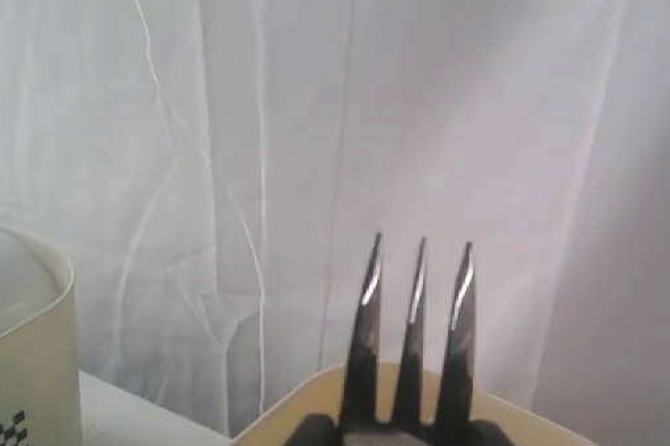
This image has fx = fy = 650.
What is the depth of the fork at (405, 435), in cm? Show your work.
Real size ≈ 2.2 cm
Opposite edges: (339, 427), (463, 443)
Size in pixels = sqrt((463 - 339)^2 + (443 - 427)^2) = 125 px
Distance from the camera = focal length * real size / size in pixels = 650 * 2.2 / 125 = 11.4 cm
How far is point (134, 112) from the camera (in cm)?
46.9
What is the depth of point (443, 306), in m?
0.444
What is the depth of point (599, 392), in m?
0.426
